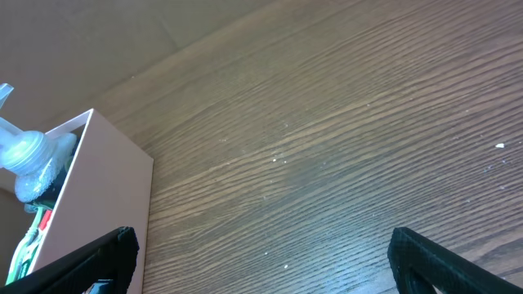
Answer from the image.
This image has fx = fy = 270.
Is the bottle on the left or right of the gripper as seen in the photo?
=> left
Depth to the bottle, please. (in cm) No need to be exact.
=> 25
